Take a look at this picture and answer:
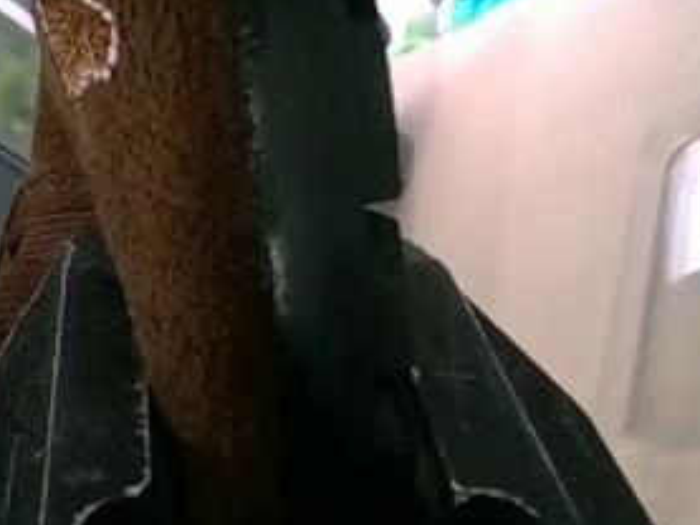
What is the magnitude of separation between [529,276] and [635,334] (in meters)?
0.096

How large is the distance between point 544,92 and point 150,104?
2.029ft

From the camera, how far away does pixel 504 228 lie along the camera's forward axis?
0.608 meters

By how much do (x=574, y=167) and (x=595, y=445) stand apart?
0.535 m

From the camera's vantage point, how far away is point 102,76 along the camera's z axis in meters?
0.064

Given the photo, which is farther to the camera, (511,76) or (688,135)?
(511,76)

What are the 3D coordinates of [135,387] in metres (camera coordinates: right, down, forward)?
(-0.014, 0.008, 0.065)

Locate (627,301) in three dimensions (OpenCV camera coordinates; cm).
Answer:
(12.5, 1.7, 49.1)

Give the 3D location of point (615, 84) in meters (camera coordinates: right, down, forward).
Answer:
(0.150, -0.104, 0.607)

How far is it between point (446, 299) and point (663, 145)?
0.487 m

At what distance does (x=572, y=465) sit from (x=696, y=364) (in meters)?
0.391

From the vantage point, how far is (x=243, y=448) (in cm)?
6.5

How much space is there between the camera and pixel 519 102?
0.677 meters

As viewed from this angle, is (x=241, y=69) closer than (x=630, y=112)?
Yes

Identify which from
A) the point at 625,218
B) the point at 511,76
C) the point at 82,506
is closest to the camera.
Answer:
the point at 82,506

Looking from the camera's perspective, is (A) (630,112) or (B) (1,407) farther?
(A) (630,112)

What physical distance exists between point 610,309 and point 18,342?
452 millimetres

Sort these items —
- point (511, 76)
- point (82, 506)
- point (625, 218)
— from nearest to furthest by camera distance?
point (82, 506), point (625, 218), point (511, 76)

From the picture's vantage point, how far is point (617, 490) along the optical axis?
0.069 meters

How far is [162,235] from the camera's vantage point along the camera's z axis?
0.063 m

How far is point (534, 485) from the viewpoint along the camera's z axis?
0.066m

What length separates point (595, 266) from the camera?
1.721 feet

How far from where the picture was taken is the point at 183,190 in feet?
0.206
